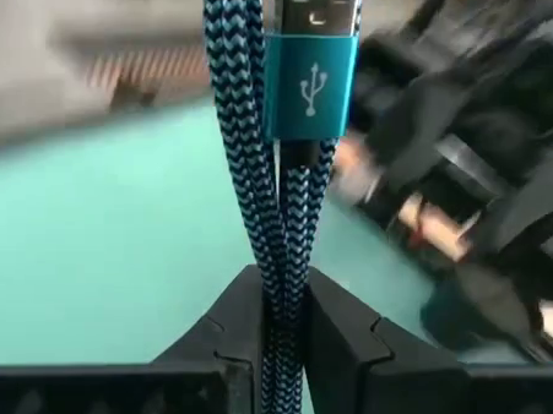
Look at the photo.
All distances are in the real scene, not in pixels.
Point <75, 98> and point <330, 317> sit about 61 cm from each other.
Weighing point <174, 156> against point <91, 346> for camera distance, the nearer is point <91, 346>.
Of point <75, 98> and point <330, 317>, the one nearer the lens is point <330, 317>.
Looking at point <388, 352> and point <118, 254>, the one further back is point <118, 254>.
The direct distance between point <91, 346> and point <335, 395> works out to 35 cm.
The distance from the camera to point <335, 395> is 7 cm.
